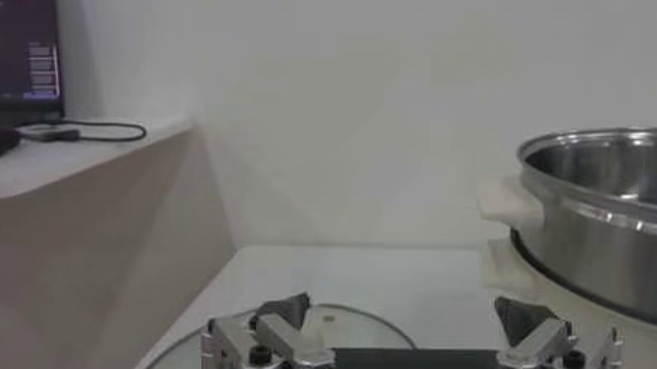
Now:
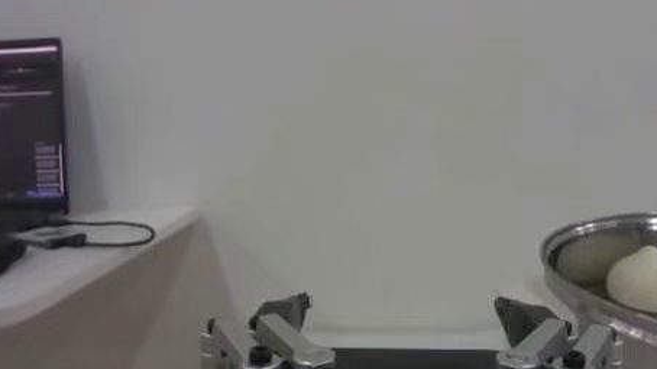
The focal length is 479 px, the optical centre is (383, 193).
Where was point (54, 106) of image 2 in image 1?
[47, 6]
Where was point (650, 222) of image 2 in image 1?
[631, 137]
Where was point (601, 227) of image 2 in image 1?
[583, 139]
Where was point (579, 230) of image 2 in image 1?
[560, 140]
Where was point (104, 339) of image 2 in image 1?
[104, 242]
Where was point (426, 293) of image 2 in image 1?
[413, 209]
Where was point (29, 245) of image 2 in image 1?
[24, 138]
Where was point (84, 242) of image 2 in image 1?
[78, 137]
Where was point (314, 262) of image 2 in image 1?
[305, 175]
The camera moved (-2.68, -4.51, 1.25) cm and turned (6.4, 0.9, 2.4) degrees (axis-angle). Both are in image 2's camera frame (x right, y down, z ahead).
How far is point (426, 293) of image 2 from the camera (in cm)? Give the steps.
Same point in image 1: (413, 209)
Lens distortion: small
With the camera's turn undone = (413, 209) rotated by (-6.4, -0.9, -2.4) degrees = (407, 262)
Shift in y = 262 − 293 = -31 px
Pixels from centre = 262 − 193 = 69 px
Depth = (focal length × move down − pixels from centre × move ahead) ÷ shift = (479 × (-4.51) − 69 × 1.25) ÷ (-31) = (-2160.29 − 86.25) ÷ (-31) = -2246.54 ÷ (-31) = 72.5 cm
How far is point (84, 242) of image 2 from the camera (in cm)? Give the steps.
Same point in image 1: (78, 137)
Lens distortion: small
With the camera's turn undone = (78, 137) rotated by (-6.4, -0.9, -2.4) degrees = (68, 203)
Shift in y = 203 − 242 = -39 px
Pixels from centre = 203 − 193 = 10 px
Depth = (focal length × move down − pixels from centre × move ahead) ÷ shift = (479 × (-4.51) − 10 × 1.25) ÷ (-39) = (-2160.29 − 12.5) ÷ (-39) = -2172.79 ÷ (-39) = 55.7 cm
